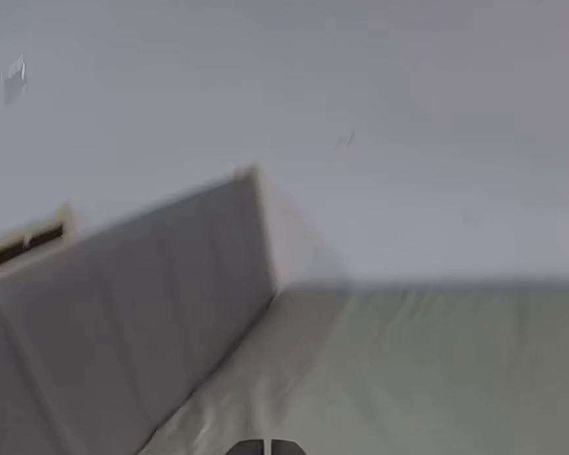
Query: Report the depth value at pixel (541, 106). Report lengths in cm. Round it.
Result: 79 cm
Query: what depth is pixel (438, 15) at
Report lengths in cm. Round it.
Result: 82 cm
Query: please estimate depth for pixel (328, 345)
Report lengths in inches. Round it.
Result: 31 in
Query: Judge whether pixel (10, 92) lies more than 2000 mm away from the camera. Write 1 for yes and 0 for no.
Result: 0
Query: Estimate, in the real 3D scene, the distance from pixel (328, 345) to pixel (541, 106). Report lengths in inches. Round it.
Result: 32 in
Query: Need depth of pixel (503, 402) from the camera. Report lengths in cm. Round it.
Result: 51 cm
